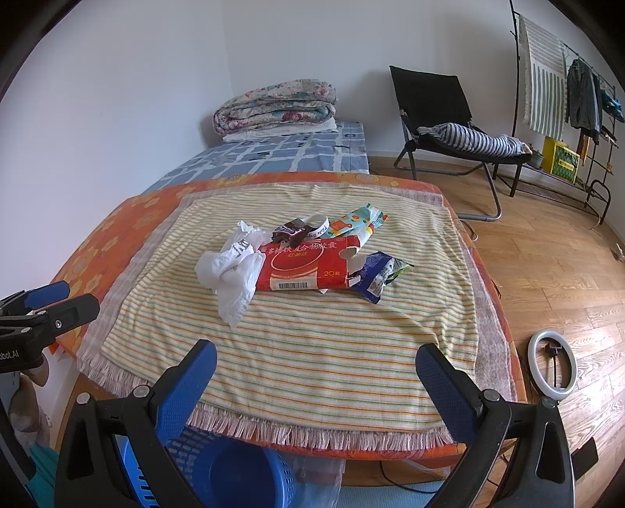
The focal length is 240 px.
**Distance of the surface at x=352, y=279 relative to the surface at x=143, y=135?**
120.8 cm

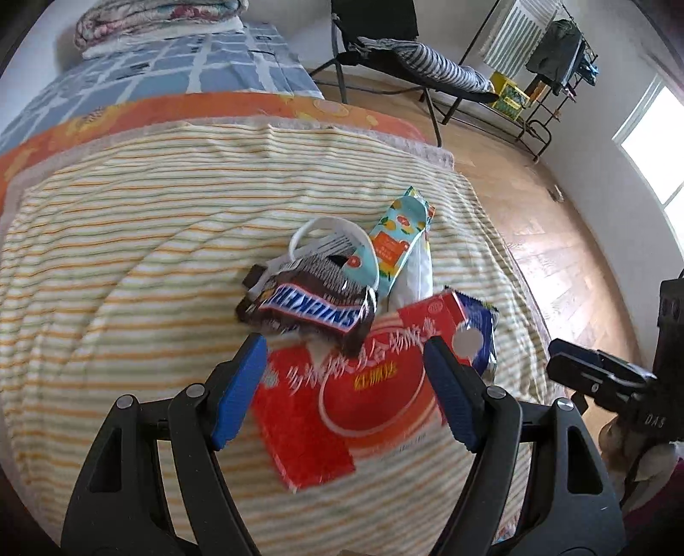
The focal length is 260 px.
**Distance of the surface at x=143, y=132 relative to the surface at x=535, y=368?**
50.6 cm

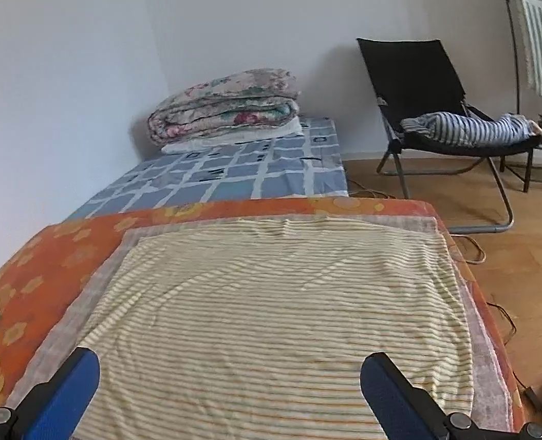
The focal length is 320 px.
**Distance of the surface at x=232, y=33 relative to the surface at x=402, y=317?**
187.0 cm

